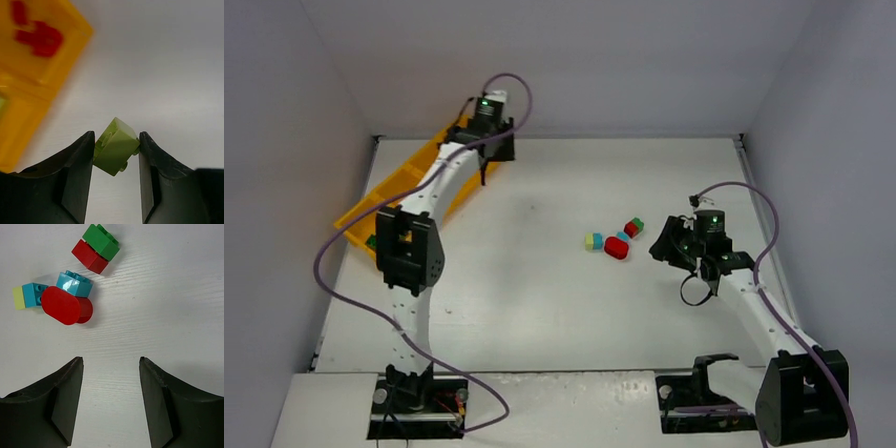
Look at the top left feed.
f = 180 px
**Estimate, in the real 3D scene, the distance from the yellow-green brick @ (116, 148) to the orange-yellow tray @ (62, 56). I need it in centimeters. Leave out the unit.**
16.9

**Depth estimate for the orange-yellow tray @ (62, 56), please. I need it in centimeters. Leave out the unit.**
24.5

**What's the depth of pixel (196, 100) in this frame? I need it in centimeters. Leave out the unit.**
29.8

